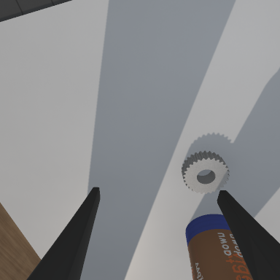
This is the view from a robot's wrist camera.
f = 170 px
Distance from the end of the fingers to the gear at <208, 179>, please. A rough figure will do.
4 cm
